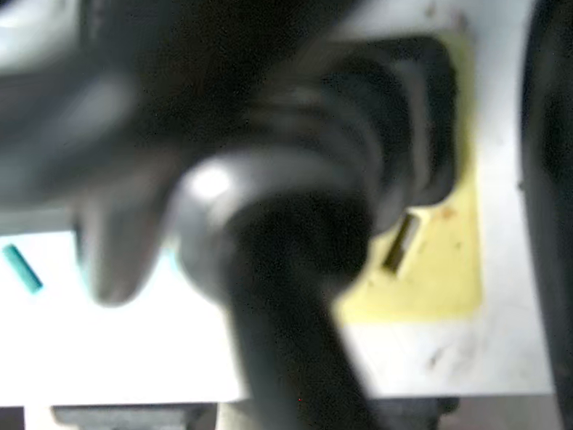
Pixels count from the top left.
depth to the point at column 510, row 72: 0.062 m
farther from lens, the point at column 473, row 108 or the point at column 139, row 407: the point at column 139, row 407
lens-to-point at column 477, row 266 distance: 0.066 m
true distance the point at column 429, row 172 to the point at column 139, row 407: 0.060 m
